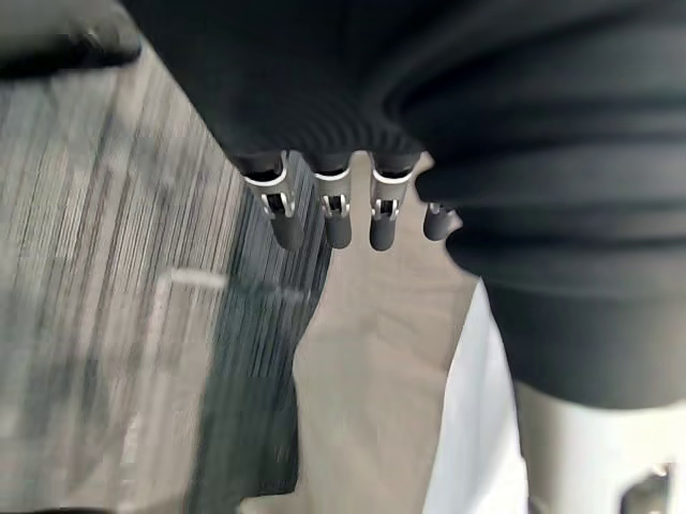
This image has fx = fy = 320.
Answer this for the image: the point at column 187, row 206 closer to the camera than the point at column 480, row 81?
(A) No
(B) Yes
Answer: A
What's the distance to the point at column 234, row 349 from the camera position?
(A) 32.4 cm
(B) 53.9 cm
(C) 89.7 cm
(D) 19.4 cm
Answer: B
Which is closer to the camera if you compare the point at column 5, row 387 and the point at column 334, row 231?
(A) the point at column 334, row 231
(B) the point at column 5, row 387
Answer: A
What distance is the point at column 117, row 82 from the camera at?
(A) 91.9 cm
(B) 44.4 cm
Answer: B
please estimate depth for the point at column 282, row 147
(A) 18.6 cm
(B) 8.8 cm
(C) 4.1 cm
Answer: B
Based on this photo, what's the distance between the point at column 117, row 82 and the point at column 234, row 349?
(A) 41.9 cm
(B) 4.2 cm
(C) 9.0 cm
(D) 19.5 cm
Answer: A
